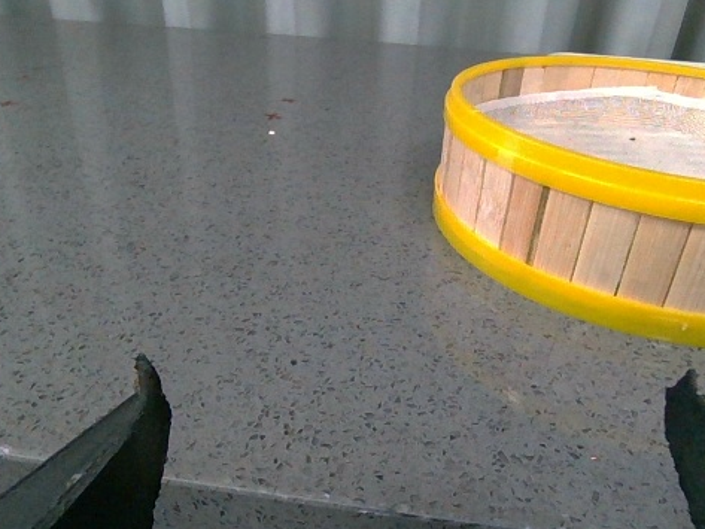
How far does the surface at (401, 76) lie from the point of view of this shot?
622 millimeters
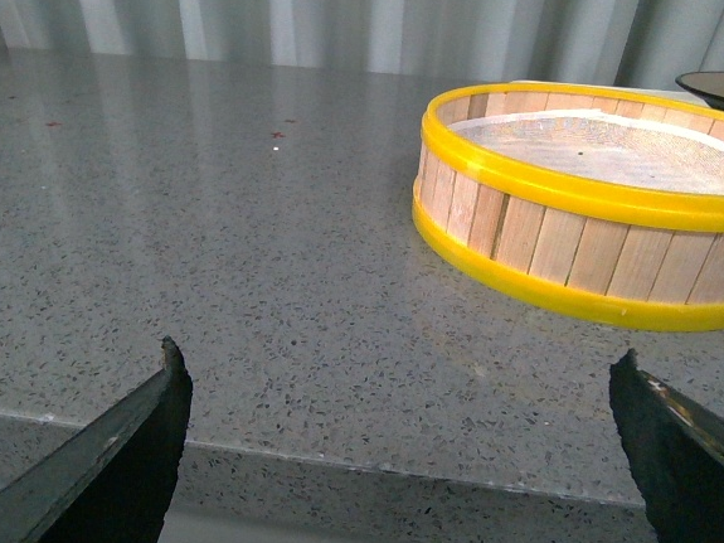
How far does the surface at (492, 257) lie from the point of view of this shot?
255 millimeters
